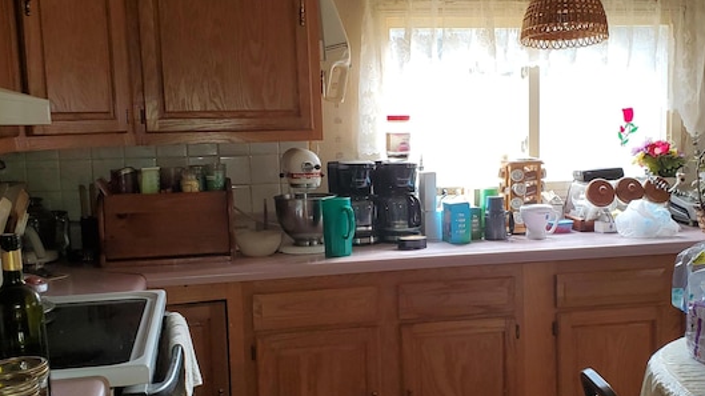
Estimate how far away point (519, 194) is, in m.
3.258
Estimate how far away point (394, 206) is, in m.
2.990
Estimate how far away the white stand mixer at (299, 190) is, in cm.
285.9
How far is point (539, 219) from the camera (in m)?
3.025
